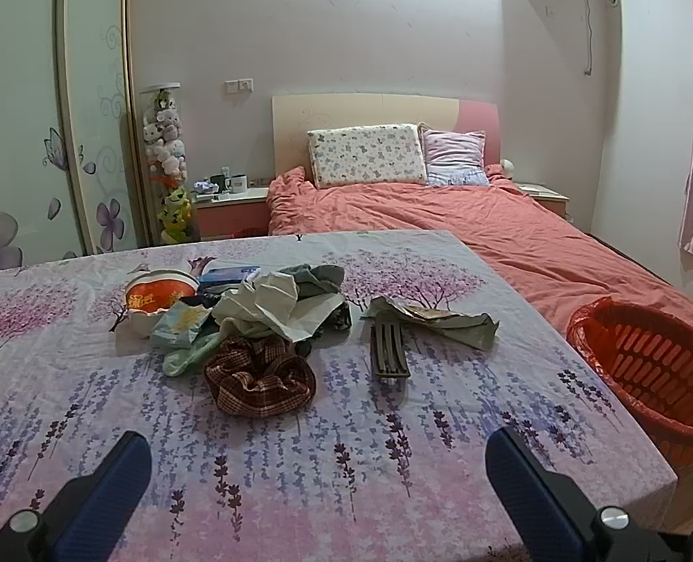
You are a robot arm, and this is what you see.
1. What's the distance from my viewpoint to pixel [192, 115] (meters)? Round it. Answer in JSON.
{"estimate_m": 2.2}
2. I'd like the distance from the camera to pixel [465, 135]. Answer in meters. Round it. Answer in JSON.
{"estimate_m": 2.4}
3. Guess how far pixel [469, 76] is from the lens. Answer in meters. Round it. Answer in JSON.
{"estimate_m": 2.4}
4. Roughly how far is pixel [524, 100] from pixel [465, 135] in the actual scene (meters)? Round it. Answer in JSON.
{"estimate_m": 0.7}
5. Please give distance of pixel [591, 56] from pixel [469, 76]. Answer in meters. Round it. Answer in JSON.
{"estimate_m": 1.2}
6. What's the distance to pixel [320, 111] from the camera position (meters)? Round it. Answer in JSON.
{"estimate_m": 2.3}
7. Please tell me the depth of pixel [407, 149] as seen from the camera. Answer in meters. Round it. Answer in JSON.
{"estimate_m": 2.3}
